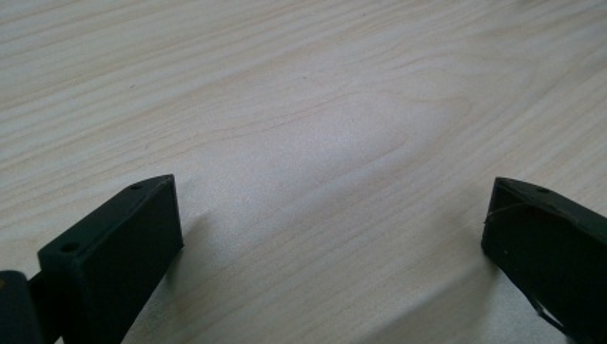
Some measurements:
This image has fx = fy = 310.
For the surface at (x=232, y=121) versus the surface at (x=156, y=311), the deeper object is the surface at (x=232, y=121).
Between the surface at (x=476, y=250) and the surface at (x=311, y=85), the distance is 8.4 cm.
From the viewpoint of this photo, the surface at (x=528, y=148) is 11.2 cm away.
The range from the camera to the surface at (x=319, y=293) is 9.0 cm.
In this photo, of the surface at (x=239, y=132) and the surface at (x=476, y=250), the one closer to the camera is the surface at (x=476, y=250).
